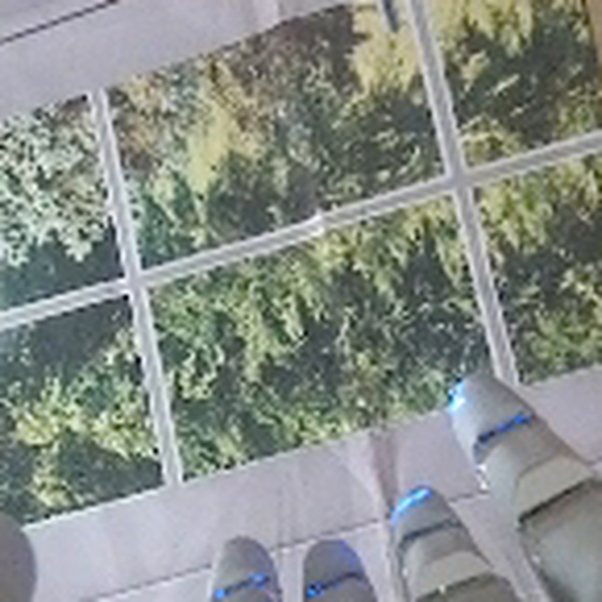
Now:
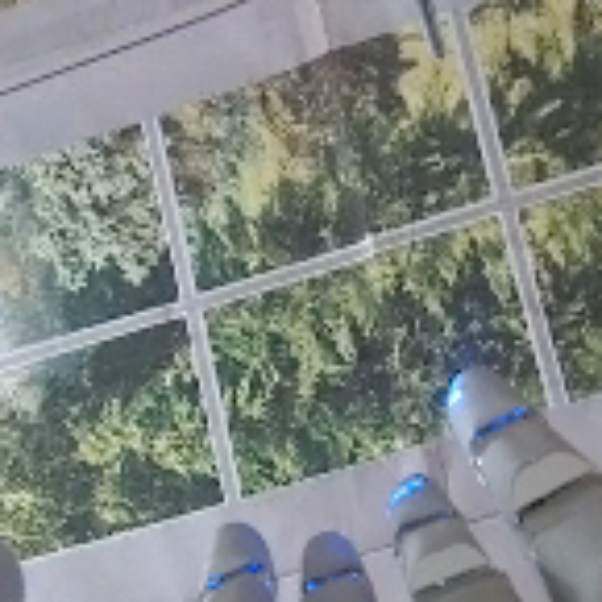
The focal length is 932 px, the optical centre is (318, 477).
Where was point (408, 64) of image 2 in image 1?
[362, 36]
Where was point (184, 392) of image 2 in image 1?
[126, 371]
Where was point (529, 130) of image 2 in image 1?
[484, 106]
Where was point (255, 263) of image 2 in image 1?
[201, 239]
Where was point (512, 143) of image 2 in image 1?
[467, 119]
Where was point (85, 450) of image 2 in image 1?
[23, 430]
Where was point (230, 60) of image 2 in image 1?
[180, 30]
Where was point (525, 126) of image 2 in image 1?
[480, 102]
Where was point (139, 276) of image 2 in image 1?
[82, 251]
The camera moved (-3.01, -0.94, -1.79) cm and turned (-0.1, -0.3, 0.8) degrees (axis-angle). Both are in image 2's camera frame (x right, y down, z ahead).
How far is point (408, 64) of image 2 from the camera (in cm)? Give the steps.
Match in image 1: (362, 36)
Lens distortion: small, but non-square pixels can throw off triangulation
Estimated depth ≈ 57.6 cm
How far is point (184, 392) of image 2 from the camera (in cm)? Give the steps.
Match in image 1: (126, 371)
Lens distortion: small, but non-square pixels can throw off triangulation
Estimated depth ≈ 57.6 cm
